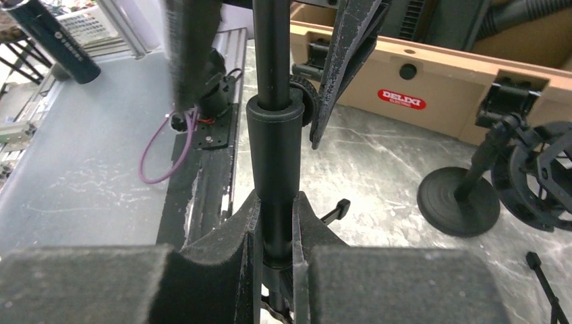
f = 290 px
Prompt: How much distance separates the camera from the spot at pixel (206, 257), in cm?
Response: 6.8 cm

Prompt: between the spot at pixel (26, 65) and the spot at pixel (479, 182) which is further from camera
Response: The spot at pixel (26, 65)

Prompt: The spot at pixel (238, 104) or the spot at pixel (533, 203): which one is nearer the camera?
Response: The spot at pixel (533, 203)

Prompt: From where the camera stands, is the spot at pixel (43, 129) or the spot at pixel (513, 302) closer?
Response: The spot at pixel (513, 302)

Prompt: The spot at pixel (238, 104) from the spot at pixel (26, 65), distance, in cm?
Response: 244.6 cm

